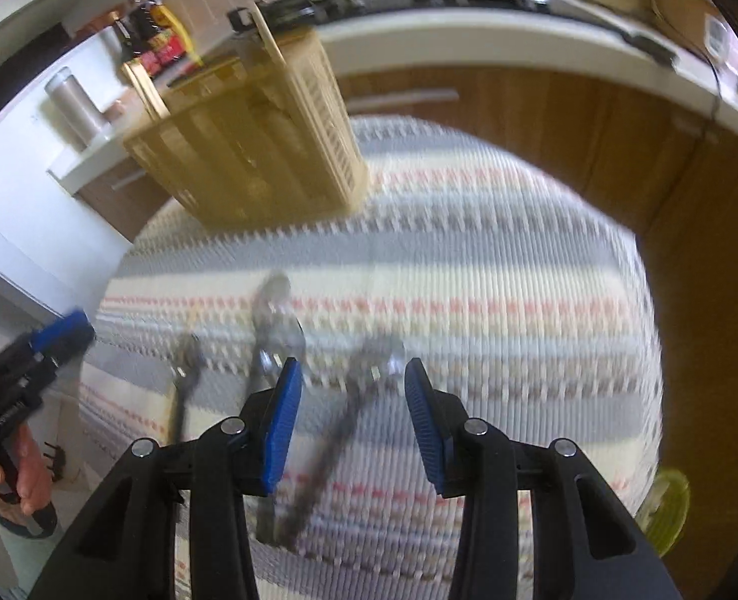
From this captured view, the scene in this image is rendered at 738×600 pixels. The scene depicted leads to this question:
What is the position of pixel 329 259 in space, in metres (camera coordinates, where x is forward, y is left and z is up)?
(0.237, 0.030, 0.032)

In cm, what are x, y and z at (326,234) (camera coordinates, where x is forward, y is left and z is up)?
(24.8, 3.5, 5.3)

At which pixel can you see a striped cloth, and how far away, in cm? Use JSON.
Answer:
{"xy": [482, 279], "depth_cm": 20.1}

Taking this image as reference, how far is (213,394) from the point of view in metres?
0.212

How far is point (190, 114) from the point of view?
0.492 feet

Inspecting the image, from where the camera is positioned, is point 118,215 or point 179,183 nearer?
point 179,183

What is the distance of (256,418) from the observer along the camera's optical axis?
8.2 cm

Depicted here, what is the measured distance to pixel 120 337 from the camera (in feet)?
0.878

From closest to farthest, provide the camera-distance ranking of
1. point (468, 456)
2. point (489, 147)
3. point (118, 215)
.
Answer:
point (468, 456) → point (489, 147) → point (118, 215)

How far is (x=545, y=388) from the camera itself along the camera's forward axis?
0.162 m

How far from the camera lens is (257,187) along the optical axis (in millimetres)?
220

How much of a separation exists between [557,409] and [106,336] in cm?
45.3

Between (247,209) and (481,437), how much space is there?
25.0 centimetres

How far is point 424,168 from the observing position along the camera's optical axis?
0.255 meters

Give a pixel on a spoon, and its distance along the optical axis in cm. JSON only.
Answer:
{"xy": [276, 309], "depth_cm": 23.0}

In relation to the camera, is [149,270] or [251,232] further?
[149,270]

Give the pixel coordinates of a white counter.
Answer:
(507, 32)

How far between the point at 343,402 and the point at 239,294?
12.9 cm

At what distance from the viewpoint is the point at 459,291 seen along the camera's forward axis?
0.202 m

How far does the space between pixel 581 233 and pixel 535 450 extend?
19.5 centimetres

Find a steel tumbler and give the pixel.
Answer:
(74, 107)

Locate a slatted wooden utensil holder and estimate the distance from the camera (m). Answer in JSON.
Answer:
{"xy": [255, 137], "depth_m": 0.173}
